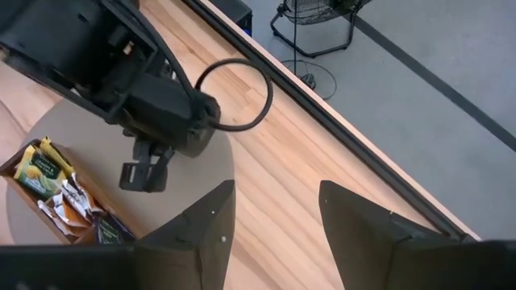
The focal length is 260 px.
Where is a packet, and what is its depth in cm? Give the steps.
Location: (40, 174)
Edges: (21, 160), (60, 185)
Size in the image = √((60 - 21)² + (185 - 160)²) = 46 px
Actual size ≈ 6.3 cm
Depth = focal length × actual size / size in the image = 260 × 6.3 / 46 = 35.6 cm
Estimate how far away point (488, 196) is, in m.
1.28
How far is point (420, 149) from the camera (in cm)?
134.6
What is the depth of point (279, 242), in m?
0.42
